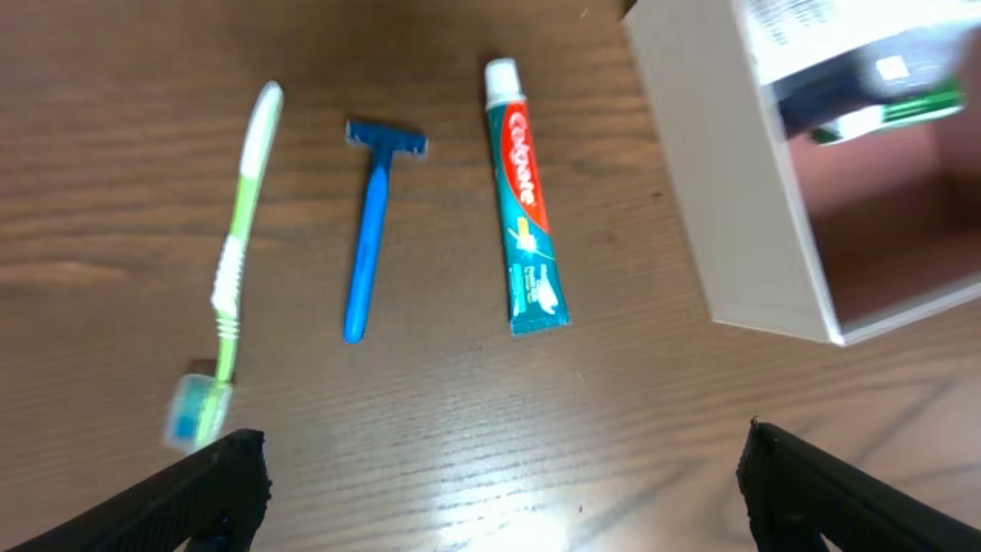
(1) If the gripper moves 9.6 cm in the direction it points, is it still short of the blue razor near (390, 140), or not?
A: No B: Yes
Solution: B
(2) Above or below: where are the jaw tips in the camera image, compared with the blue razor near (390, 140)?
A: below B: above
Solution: A
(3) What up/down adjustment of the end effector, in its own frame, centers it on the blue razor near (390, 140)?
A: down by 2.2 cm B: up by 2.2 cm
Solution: B
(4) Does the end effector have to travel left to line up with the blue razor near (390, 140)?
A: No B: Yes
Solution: B
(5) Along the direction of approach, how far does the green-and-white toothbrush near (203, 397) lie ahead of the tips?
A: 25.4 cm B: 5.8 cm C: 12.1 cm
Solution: C
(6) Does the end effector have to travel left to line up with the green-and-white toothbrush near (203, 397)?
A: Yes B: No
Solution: A
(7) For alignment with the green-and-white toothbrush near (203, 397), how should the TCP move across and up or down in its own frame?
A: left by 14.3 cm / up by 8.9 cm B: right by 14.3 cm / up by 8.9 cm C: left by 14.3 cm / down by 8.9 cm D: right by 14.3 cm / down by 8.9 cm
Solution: C
